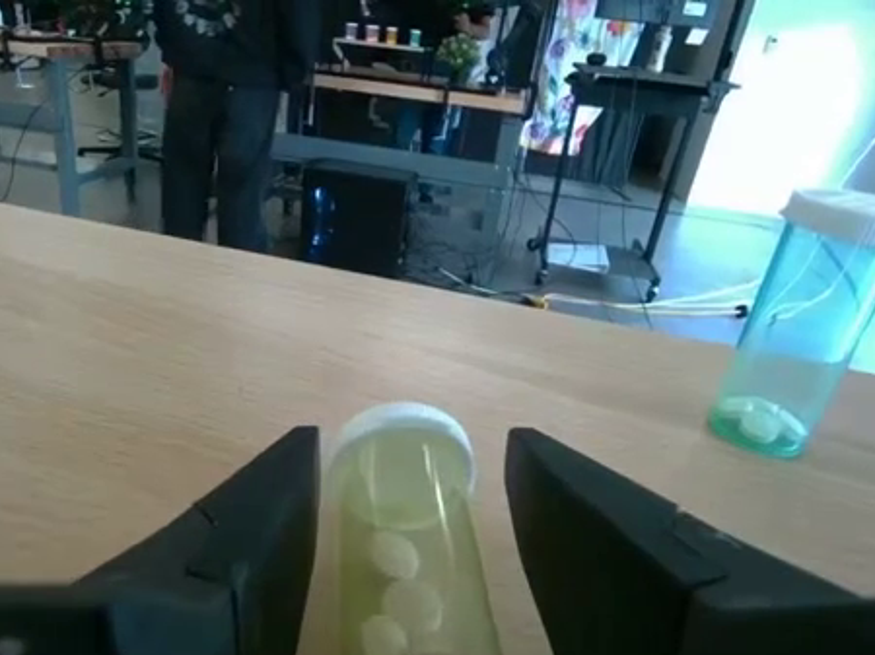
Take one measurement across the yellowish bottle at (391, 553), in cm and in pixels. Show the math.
Real size ≈ 2.4 cm
Opposite edges: (339, 557), (477, 549)
Size in pixels = √((477 − 339)² + (557 − 549)²) = 138 px
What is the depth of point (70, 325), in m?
0.185
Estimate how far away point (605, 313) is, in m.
3.010
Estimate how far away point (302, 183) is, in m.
2.969
